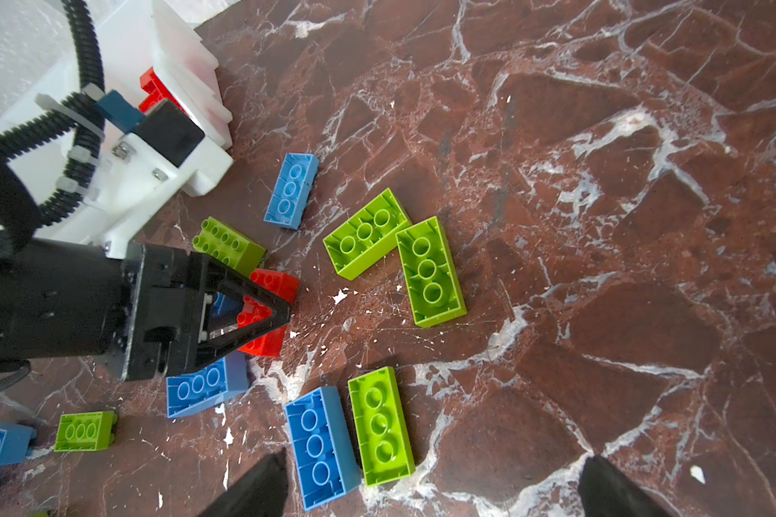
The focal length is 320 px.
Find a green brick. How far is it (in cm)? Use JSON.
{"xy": [221, 241], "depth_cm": 28.4}
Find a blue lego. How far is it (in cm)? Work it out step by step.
Location: (319, 433)
Edge pixels: (294, 452), (351, 441)
Apparent size = √((351 − 294)² + (452 − 441)²) = 58 px
True size ≈ 3.9 cm
Distance from the camera = focal length × true size / apparent size = 320 × 3.9 / 58 = 21.5 cm
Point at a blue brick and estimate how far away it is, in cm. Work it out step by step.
Location: (300, 164)
Edge pixels: (280, 225), (303, 154)
Apparent size = √((303 − 280)² + (225 − 154)²) = 75 px
True size ≈ 6.6 cm
Distance from the camera = focal length × true size / apparent size = 320 × 6.6 / 75 = 28.2 cm
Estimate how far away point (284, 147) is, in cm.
31.8
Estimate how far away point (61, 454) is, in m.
0.327
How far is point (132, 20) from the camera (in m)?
0.340
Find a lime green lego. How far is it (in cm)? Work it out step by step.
Location: (360, 241)
Edge pixels: (333, 263), (402, 208)
Apparent size = √((402 − 333)² + (263 − 208)²) = 88 px
True size ≈ 6.5 cm
Distance from the camera = focal length × true size / apparent size = 320 × 6.5 / 88 = 23.6 cm
